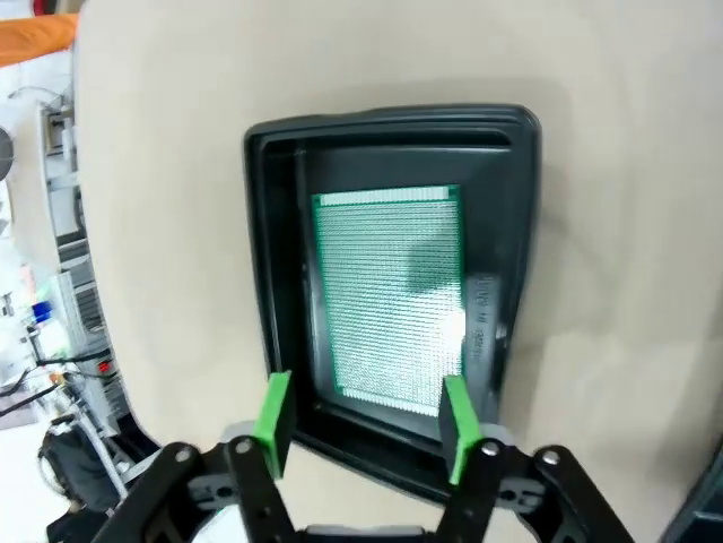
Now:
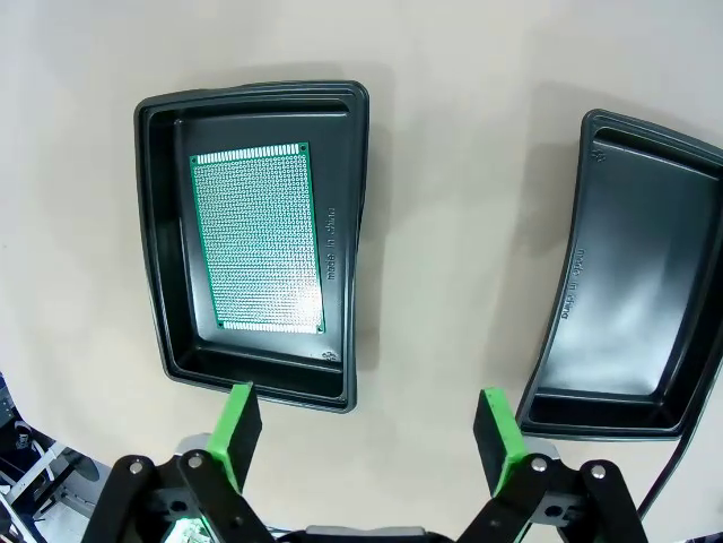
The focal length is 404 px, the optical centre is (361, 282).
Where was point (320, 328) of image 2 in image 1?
hidden
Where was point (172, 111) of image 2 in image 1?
[290, 140]
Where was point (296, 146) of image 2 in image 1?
[445, 189]
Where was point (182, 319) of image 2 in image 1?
[300, 374]
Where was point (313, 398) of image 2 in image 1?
[434, 494]
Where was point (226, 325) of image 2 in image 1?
[346, 391]
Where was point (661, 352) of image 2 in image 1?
out of view
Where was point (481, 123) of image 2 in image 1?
[680, 173]
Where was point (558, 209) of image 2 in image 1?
out of view
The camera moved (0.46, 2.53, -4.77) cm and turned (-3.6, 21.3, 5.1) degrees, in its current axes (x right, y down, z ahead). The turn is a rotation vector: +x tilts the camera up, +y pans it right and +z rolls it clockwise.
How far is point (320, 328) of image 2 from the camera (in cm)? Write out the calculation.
Same point in image 1: hidden, so can't triangulate
Depth by eye ≈ 25.9 cm
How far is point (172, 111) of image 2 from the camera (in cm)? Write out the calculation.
Same point in image 1: (290, 140)
Lens distortion: too large to triangulate
Depth by eye ≈ 20.5 cm
